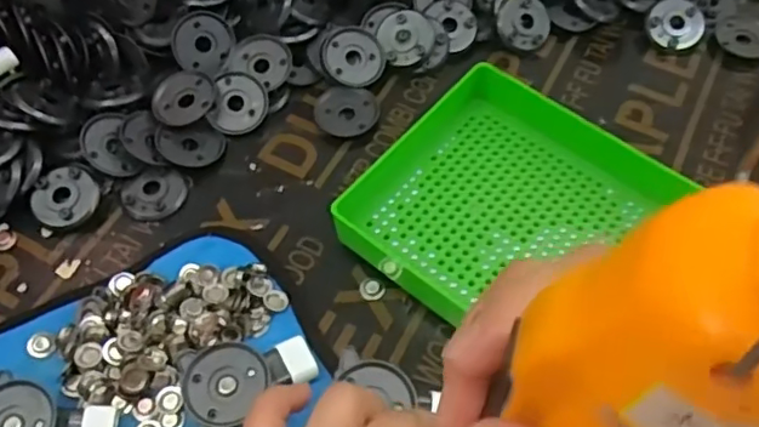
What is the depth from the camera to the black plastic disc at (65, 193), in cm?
41.9
